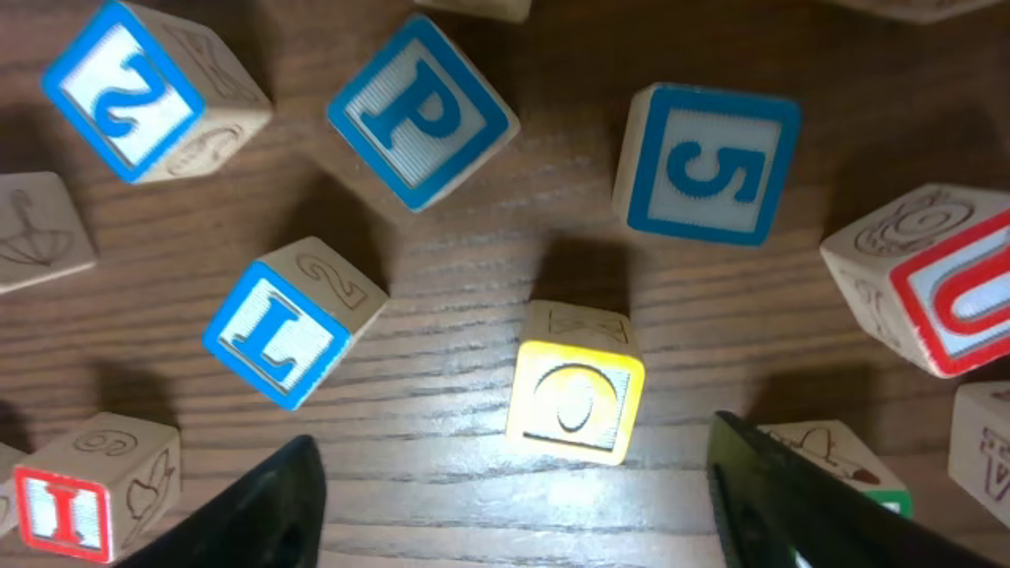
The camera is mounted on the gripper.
Q: From the camera's view, to catch the blue-lettered cube near <422, 117> before it topples sideways into the red-lettered block near <917, 259>, put the support on its right or left side?
A: right
Q: If the items were listed from top to bottom as they appear in the image, would the red-lettered block near <917, 259> come after the blue-lettered cube near <422, 117>?
A: yes
Q: If this image loads line by line from the top down, which of the red-lettered block near <917, 259> or the blue-lettered cube near <422, 117> appears on screen first?
A: the blue-lettered cube
Q: If the camera panned left, would the red-lettered block near <917, 259>'s distance from the centre of the view grow?
A: yes
